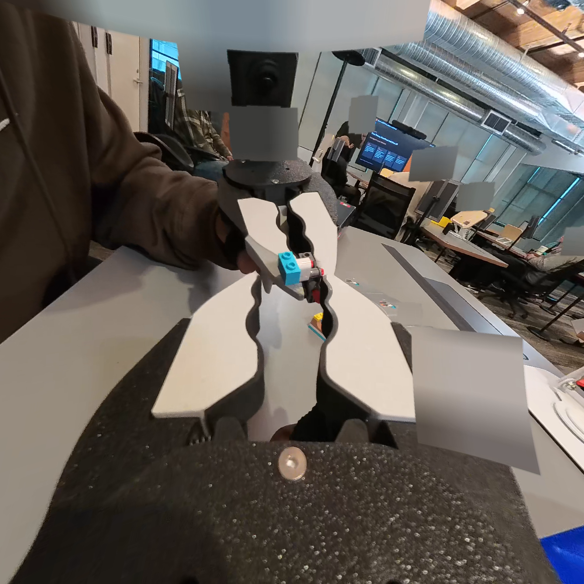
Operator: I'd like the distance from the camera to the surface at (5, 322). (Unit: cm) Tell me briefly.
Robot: The z-distance from the camera to the surface at (5, 322) is 20.3 centimeters.
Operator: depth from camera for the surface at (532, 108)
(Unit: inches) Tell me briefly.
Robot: In this image, the depth of the surface at (532, 108) is roughly 167.1 inches.
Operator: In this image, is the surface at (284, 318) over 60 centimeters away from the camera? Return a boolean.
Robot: False
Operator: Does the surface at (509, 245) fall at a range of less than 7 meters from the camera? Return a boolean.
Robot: True
